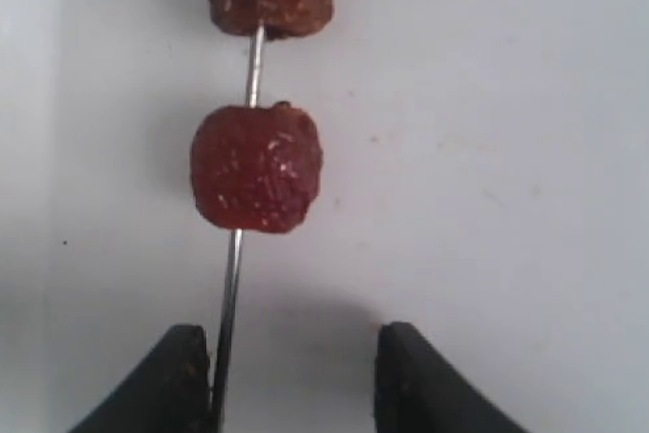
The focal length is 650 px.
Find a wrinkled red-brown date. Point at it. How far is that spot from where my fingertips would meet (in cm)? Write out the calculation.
Where the fingertips would meet: pixel (295, 373), depth ≈ 12.0 cm
Wrinkled red-brown date: pixel (255, 157), depth ≈ 9.9 cm
Forward = object depth - fingertip depth = 9.9 - 12.0 = -2.1 cm
Right of the fingertips ≈ -0.6 cm
Down from the fingertips ≈ -3.9 cm
Total distance = sqrt(forward^2 + right^2 + down^2) = sqrt((-2.1)^2 + (-0.6)^2 + (-3.9)^2) = 4.5 cm
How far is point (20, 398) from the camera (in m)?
0.164
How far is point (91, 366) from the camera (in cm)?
15.9
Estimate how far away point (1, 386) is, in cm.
16.2
